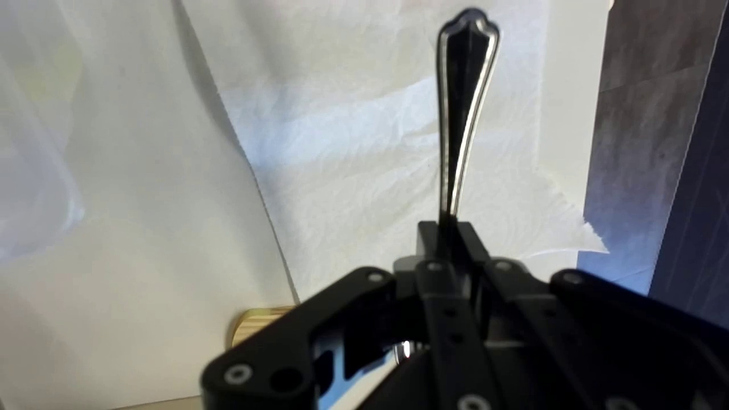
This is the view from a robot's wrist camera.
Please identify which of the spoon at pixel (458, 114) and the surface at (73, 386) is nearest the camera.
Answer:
spoon at pixel (458, 114)
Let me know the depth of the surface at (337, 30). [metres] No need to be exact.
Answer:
0.21
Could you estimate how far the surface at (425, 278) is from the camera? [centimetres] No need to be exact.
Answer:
12
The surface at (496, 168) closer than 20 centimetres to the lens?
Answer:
No.
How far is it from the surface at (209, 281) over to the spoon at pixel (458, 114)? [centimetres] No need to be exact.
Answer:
20
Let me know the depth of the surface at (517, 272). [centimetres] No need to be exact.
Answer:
13
